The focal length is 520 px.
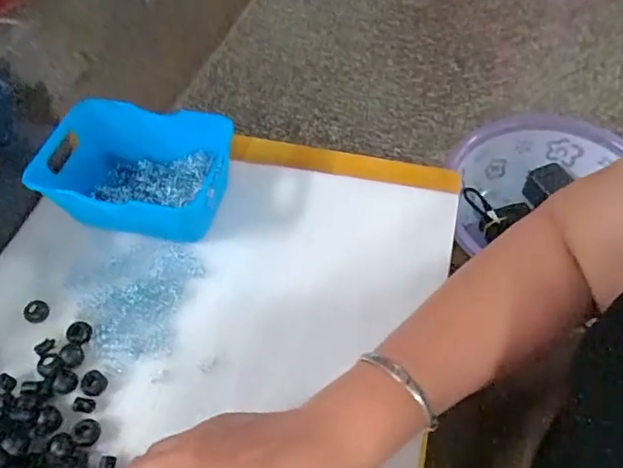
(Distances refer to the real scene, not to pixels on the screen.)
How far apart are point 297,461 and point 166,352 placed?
0.517 ft

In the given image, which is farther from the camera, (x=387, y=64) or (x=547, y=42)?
(x=547, y=42)

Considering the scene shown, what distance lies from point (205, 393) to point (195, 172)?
0.601 feet

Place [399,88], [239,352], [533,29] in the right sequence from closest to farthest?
[239,352], [399,88], [533,29]

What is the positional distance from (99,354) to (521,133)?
2.161ft

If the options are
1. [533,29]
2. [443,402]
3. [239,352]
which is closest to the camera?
[443,402]

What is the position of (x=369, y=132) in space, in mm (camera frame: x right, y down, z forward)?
(129, -227, 1145)

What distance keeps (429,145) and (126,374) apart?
0.90m

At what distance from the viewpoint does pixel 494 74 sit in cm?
123.5

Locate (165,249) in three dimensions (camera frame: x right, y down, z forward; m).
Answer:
(-0.122, 0.013, 0.438)

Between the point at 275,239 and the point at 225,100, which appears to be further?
the point at 225,100

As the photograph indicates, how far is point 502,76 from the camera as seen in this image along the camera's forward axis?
123.0cm

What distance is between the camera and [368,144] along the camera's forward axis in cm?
113.9

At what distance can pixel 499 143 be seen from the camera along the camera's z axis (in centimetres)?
78.6

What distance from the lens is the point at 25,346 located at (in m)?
0.40

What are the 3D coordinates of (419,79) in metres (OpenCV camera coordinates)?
(0.258, -0.371, 1.222)

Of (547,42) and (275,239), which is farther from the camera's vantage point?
(547,42)

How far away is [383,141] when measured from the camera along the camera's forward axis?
1134 millimetres

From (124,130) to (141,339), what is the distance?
0.607 feet

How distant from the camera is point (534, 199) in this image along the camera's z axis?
29.84 inches

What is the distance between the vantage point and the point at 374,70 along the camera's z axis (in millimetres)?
1295

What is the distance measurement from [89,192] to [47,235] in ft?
0.17

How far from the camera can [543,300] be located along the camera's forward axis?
0.32m
